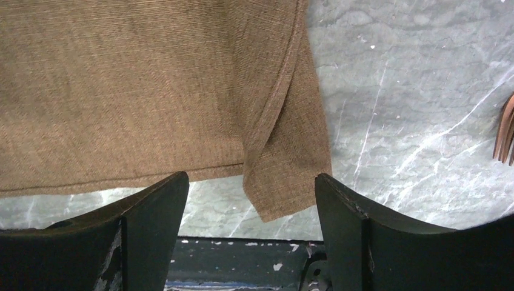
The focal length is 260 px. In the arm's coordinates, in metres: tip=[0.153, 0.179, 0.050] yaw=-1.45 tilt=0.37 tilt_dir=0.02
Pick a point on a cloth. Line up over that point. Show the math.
Cloth: at (156, 87)
Where the gripper would land: (251, 155)
Offset right in the image ~ -0.060 m
Offset up in the image ~ 0.039 m
Image right, in the arm's axes = (cos(yaw), sin(yaw)) = (cos(-1.45), sin(-1.45)) = (0.121, -0.993)
Image up, in the arm's axes = (-sin(yaw), cos(yaw)) = (0.993, 0.121)
Move = offset right * image right + offset up * image up = -0.060 * (0.121, -0.993) + 0.039 * (0.993, 0.121) = (0.031, 0.064) m
New position = tip + move = (0.153, 0.179) + (0.031, 0.064) = (0.184, 0.243) m
Length of the move = sqrt(0.031**2 + 0.064**2) = 0.071 m
Already lined up (within 0.02 m)? 0.071 >= 0.02, so no
